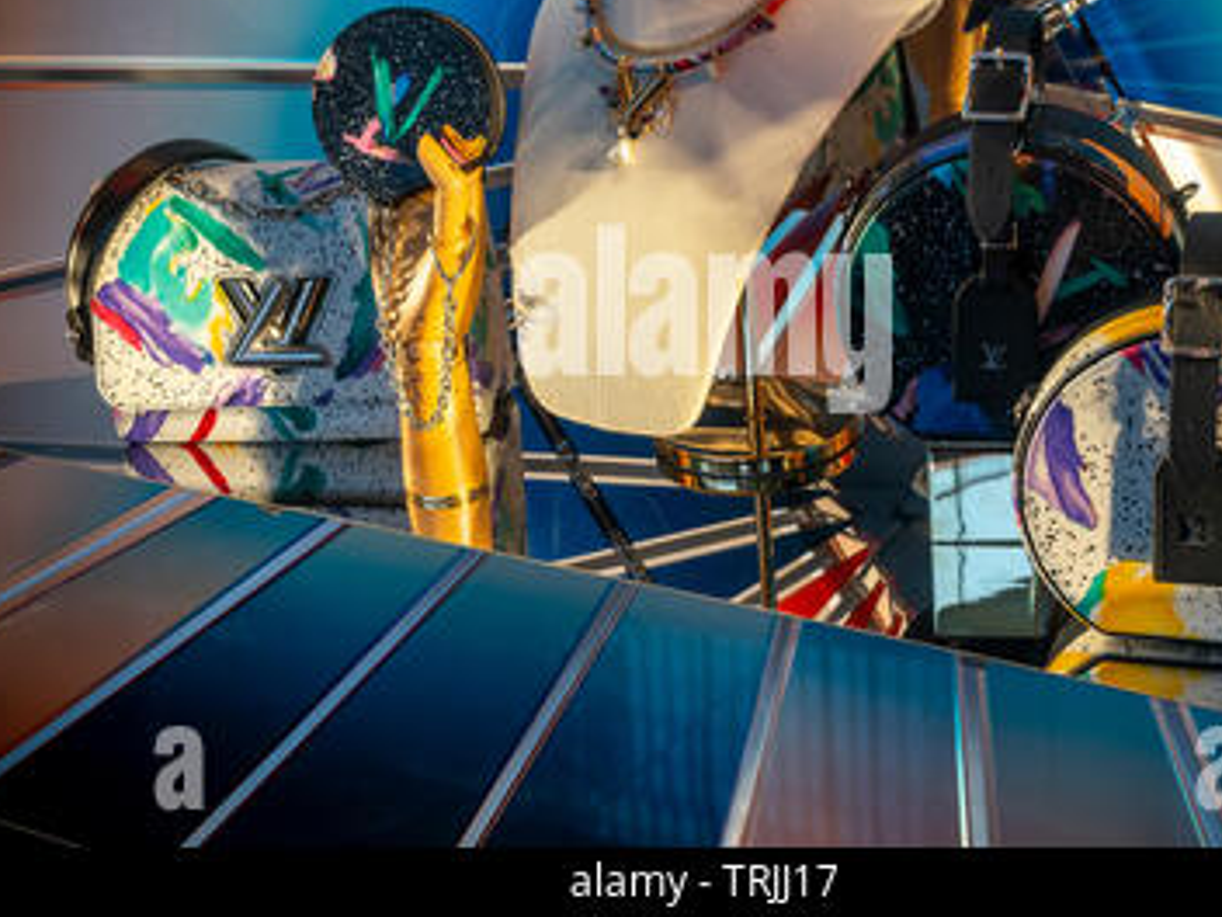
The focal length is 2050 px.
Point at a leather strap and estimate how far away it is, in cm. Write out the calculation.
Pixel: (991, 217)
Endpoints: (991, 411), (1005, 12)
Apparent size = sqrt((1005 - 991)**2 + (411 - 12)**2) = 399 px
Physical size ~ 18.7 cm
Distance = focal length * physical size / apparent size = 2050 * 18.7 / 399 = 96.1 cm
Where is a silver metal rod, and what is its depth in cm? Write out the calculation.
Pixel: (758, 456)
Endpoints: (744, 296), (772, 609)
Apparent size = sqrt((772 - 744)**2 + (609 - 296)**2) = 314 px
Physical size ~ 15.4 cm
Distance = focal length * physical size / apparent size = 2050 * 15.4 / 314 = 100.5 cm
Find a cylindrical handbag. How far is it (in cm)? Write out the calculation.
Pixel: (248, 300)
Endpoints: (67, 258), (508, 359)
Apparent size = sqrt((508 - 67)**2 + (359 - 258)**2) = 452 px
Physical size ~ 24.9 cm
Distance = focal length * physical size / apparent size = 2050 * 24.9 / 452 = 112.9 cm
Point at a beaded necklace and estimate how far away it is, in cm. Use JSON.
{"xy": [678, 60], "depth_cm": 102.3}
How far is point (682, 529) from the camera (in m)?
1.009
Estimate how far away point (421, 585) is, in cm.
98.9
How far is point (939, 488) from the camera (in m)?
1.002
